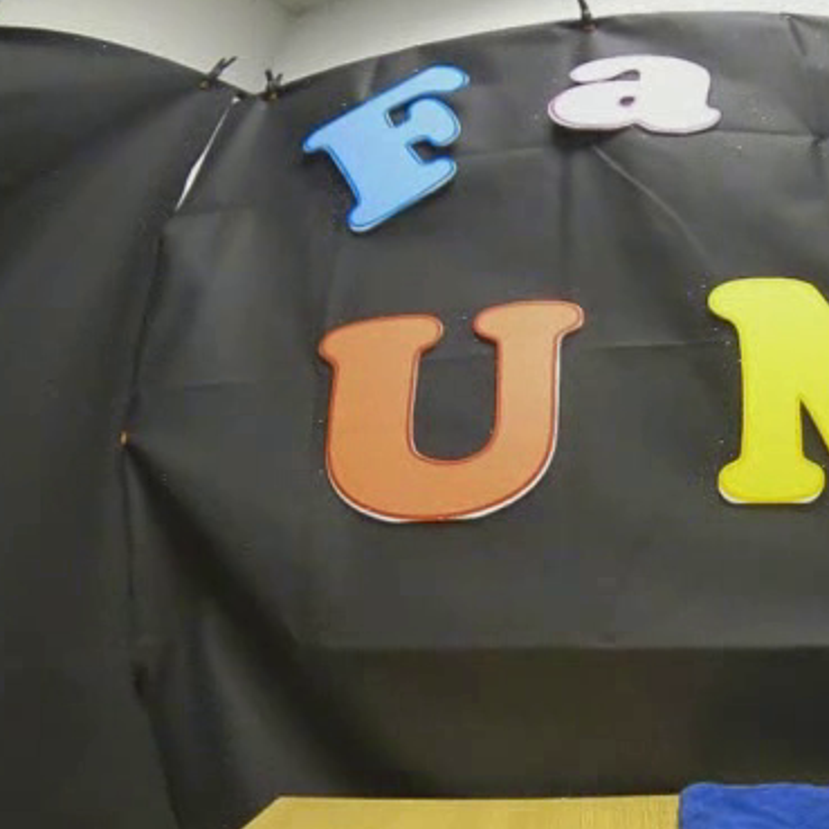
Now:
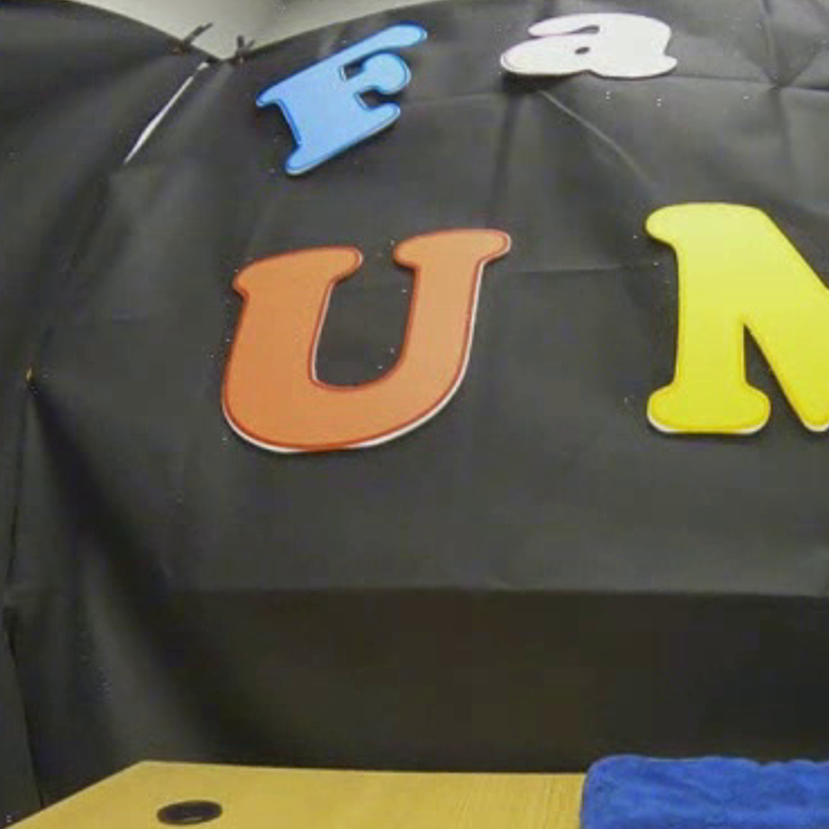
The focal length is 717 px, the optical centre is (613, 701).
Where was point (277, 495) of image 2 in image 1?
[390, 562]
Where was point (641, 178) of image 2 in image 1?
[697, 248]
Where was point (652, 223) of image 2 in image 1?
[713, 300]
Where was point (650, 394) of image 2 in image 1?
[720, 468]
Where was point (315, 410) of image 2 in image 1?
[419, 482]
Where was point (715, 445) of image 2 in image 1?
[778, 514]
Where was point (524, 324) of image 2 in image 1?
[602, 399]
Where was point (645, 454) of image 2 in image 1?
[718, 523]
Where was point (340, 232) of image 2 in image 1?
[415, 298]
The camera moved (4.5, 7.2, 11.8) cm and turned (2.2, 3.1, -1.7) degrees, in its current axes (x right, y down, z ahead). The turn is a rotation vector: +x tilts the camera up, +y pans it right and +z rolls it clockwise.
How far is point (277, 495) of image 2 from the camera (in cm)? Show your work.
Same point in image 1: (390, 562)
Lens distortion: too large to triangulate
Depth ≈ 59.6 cm
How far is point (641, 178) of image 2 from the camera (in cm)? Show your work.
Same point in image 1: (697, 248)
Lens distortion: too large to triangulate
Depth ≈ 55.9 cm
